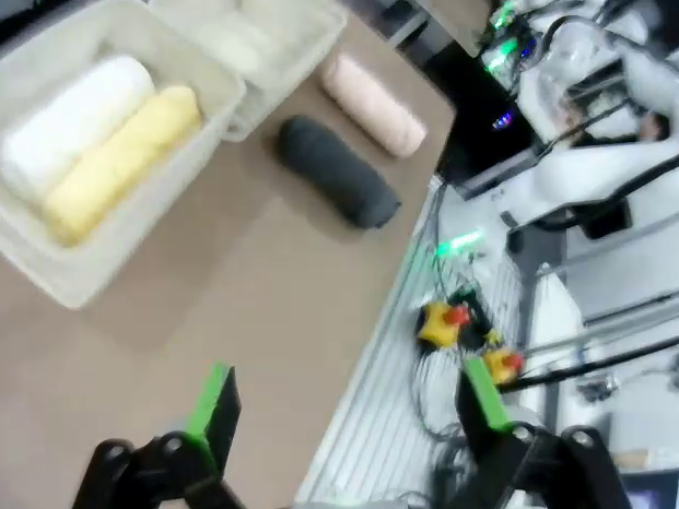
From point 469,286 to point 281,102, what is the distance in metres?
0.601

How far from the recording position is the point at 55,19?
43.0 cm

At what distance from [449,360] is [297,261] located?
19.41 inches

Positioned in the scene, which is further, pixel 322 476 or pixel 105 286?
pixel 322 476

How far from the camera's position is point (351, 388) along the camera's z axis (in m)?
0.682

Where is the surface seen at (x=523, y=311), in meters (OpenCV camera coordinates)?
(0.558, 0.173, 1.108)

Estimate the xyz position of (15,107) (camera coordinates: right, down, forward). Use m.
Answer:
(-0.359, -0.165, 0.310)

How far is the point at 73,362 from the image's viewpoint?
32.8 cm

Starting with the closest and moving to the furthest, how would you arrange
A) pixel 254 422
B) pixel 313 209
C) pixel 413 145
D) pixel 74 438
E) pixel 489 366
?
1. pixel 74 438
2. pixel 254 422
3. pixel 313 209
4. pixel 413 145
5. pixel 489 366

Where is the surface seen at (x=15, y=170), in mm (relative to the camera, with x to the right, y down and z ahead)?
(-318, -84, 290)

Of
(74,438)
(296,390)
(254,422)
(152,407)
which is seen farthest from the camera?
(296,390)

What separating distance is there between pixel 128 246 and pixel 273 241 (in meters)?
0.198

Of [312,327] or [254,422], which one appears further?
[312,327]

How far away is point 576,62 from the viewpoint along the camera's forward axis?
2.497 feet

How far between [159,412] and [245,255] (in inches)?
8.62

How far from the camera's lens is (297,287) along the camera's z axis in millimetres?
518

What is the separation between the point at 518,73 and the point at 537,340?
1475 mm

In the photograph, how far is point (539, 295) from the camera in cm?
111.8

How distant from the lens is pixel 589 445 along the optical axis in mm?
81

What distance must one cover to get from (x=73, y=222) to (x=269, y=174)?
30.3 cm

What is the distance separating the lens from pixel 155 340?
1.280 feet

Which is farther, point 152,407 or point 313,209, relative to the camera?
point 313,209

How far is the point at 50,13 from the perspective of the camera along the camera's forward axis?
427 mm
